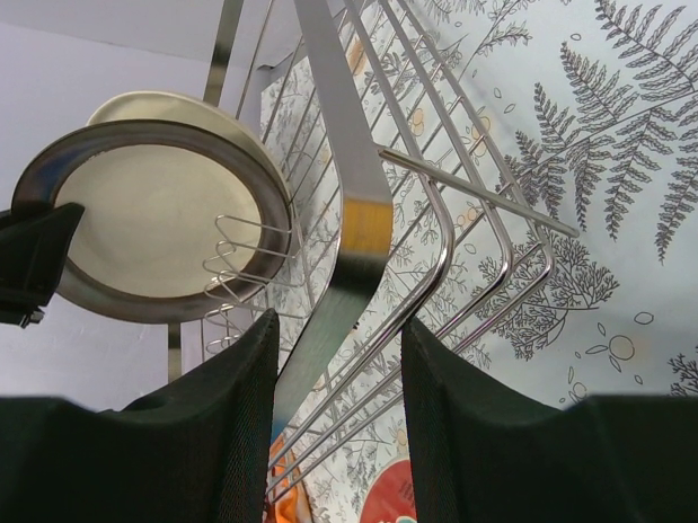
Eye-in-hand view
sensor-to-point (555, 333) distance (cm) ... 18
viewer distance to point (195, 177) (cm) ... 37
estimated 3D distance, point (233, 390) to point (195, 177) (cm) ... 32
